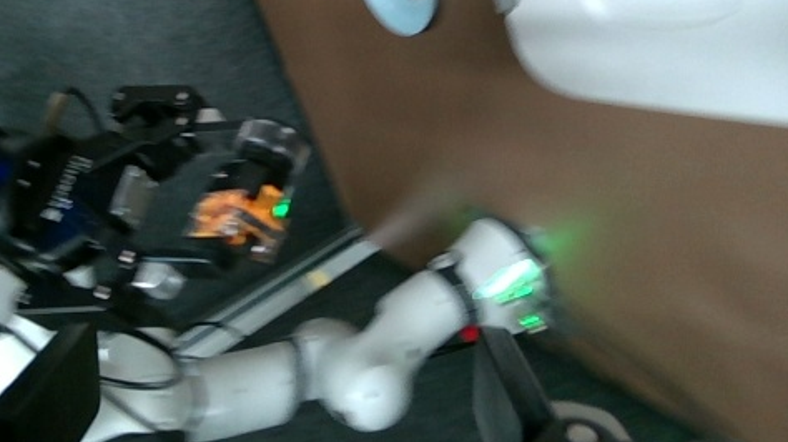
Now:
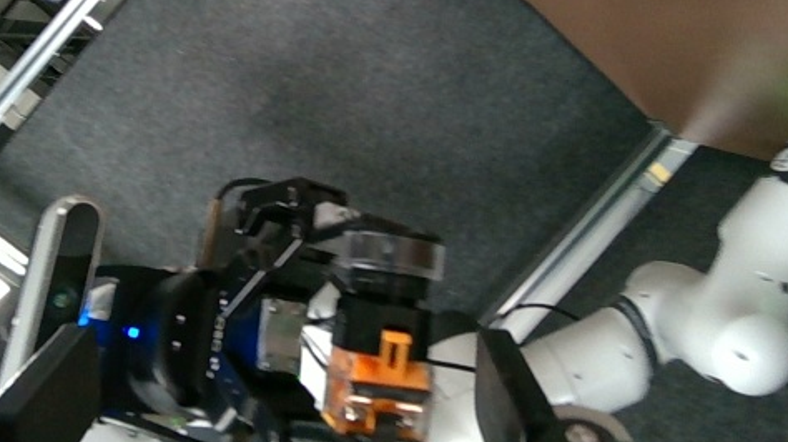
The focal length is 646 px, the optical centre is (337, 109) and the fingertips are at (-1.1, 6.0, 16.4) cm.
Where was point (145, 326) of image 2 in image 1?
out of view
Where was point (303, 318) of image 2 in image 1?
[153, 192]
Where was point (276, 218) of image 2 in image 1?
[146, 115]
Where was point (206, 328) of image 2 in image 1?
[52, 180]
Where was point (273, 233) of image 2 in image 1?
[140, 124]
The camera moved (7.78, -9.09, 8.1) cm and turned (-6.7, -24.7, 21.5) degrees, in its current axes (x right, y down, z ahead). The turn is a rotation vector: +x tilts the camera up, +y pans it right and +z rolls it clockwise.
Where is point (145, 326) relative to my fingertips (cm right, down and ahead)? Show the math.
Match in image 1: out of view, so can't triangulate
Depth ≈ 31.9 cm
Right of the camera = (x − centre x) × depth / focal length = (145 − 337) × 31.9 / 646 = -9.5 cm
Down from the camera = (y − centre y) × depth / focal length = (326 − 109) × 31.9 / 646 = 10.7 cm
Offset = (right, down, depth) − fingertips = (-9.5, 10.7, 31.9) − (-1.1, 6.0, 16.4) = (-8.4, 4.7, 15.5) cm
Between the fingers? no
